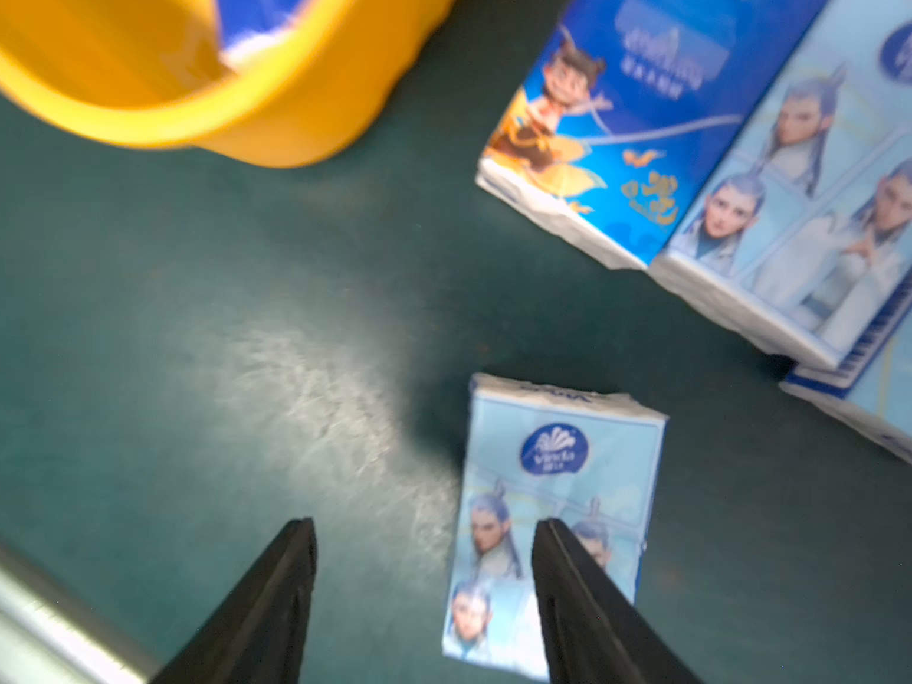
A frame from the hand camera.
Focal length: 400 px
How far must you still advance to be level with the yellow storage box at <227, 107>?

0.023 m

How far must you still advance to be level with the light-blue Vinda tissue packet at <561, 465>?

0.019 m

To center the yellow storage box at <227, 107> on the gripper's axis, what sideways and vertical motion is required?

0.036 m to the left, 0.089 m up

